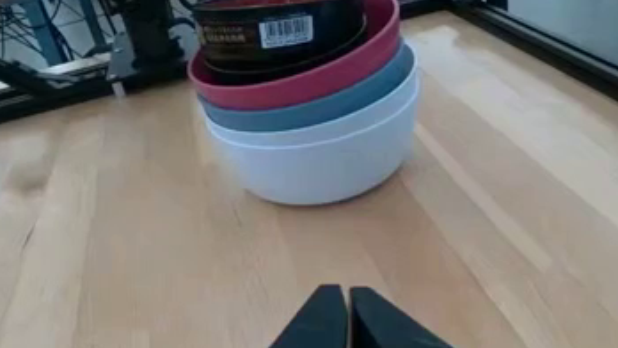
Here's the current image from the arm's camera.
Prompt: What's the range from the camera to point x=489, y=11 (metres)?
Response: Estimated at 0.673 metres.

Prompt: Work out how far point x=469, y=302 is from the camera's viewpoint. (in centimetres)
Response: Roughly 30.5 centimetres from the viewpoint.

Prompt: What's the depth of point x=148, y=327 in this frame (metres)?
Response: 0.332 metres, roughly.

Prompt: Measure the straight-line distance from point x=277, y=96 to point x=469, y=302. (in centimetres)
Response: Roughly 16.2 centimetres in a straight line.

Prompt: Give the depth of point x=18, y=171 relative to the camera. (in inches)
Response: The depth is 22.3 inches.

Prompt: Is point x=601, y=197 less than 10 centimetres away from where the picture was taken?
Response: No

